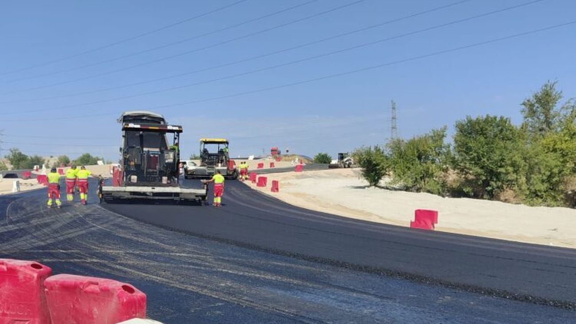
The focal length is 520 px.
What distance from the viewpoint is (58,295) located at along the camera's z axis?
16.3 feet

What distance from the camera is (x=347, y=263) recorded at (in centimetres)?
934

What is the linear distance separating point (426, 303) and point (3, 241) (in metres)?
8.74

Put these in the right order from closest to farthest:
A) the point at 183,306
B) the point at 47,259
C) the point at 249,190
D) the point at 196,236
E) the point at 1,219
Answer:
the point at 183,306
the point at 47,259
the point at 196,236
the point at 1,219
the point at 249,190

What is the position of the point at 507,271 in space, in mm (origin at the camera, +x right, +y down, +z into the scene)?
(3821, 1901, 9094)

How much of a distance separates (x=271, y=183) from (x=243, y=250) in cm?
2861

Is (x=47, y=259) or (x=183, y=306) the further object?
(x=47, y=259)

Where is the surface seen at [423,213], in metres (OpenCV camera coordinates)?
(4.35, 1.65, 16.75)

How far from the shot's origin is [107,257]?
9.18m

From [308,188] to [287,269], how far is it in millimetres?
26911

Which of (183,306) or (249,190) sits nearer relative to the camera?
(183,306)

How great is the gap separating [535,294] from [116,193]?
14.6m

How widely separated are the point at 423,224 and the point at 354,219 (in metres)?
2.42

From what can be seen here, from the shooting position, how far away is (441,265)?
939 centimetres

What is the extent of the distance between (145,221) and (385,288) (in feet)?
28.2

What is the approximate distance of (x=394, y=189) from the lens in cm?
3011

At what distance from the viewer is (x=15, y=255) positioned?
9.41 m

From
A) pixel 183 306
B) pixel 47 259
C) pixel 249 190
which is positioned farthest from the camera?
pixel 249 190

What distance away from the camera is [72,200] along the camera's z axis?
68.8 feet

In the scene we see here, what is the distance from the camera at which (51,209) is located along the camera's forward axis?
17.4 meters

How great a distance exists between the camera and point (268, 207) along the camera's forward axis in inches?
816

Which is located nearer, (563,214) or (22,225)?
(22,225)

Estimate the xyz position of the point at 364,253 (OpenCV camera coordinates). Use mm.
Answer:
(1530, 1825, 10375)
